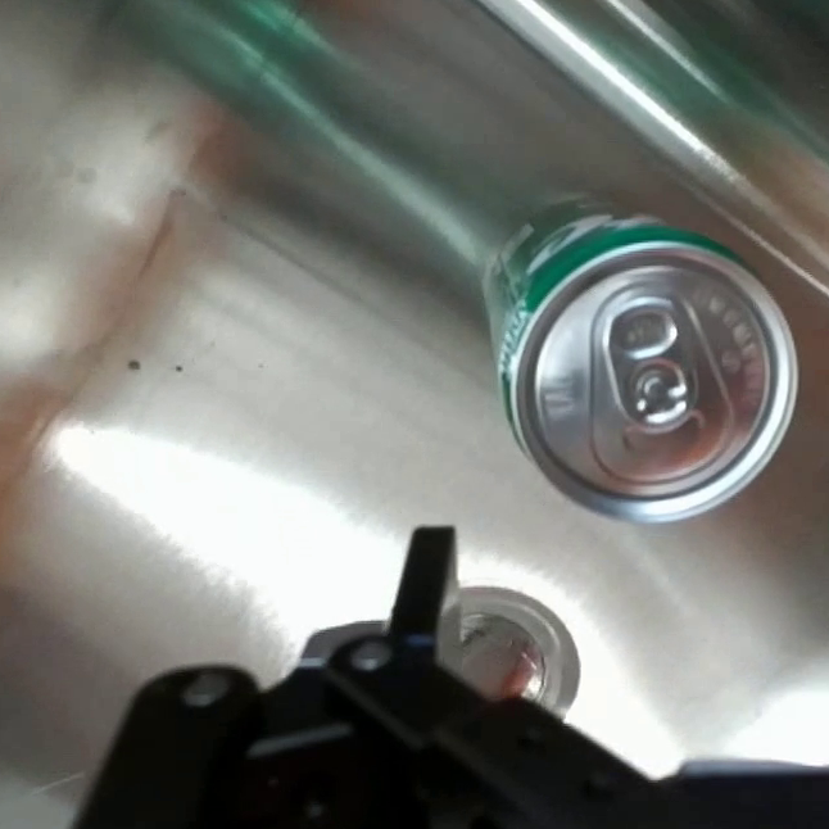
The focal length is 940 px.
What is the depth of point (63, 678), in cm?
27.7
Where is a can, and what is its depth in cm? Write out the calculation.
Location: (647, 357)
Endpoints: (621, 215), (674, 519)
Size in pixels = sqrt((674 - 621)^2 + (519 - 215)^2) = 309 px
True size: about 5.6 cm
Depth = focal length * true size / size in pixels = 940 * 5.6 / 309 = 17.0 cm
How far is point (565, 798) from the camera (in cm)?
8.5
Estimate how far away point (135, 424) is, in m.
0.252
